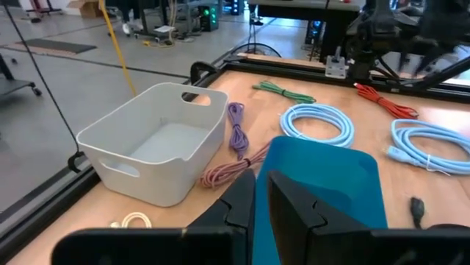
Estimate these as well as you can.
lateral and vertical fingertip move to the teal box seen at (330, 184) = Right by 119 mm, then down by 121 mm.
